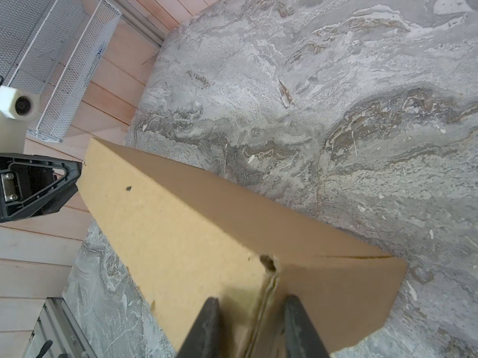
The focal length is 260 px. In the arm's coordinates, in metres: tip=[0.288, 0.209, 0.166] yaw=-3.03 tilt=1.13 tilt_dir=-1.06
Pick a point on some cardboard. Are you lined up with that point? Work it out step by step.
Cardboard: at (204, 239)
Going straight down, the gripper lands at: (247, 310)
Offset right in the picture ≈ -0.016 m
Offset up in the picture ≈ 0.025 m
Picture right, in the arm's axes = (cos(yaw), sin(yaw)) = (cos(-3.03), sin(-3.03)) = (-0.994, -0.111)
Picture up, in the arm's axes = (-sin(yaw), cos(yaw)) = (0.111, -0.994)
Move = offset right × picture right + offset up × picture up = -0.016 × (-0.994, -0.111) + 0.025 × (0.111, -0.994) = (0.019, -0.023) m
New position = tip + move = (0.288, 0.209) + (0.019, -0.023) = (0.307, 0.186) m
Distance to move = √(0.019² + (-0.023)²) = 0.030 m
Lined up (within 0.02 m)? 0.030 ≥ 0.02, so no
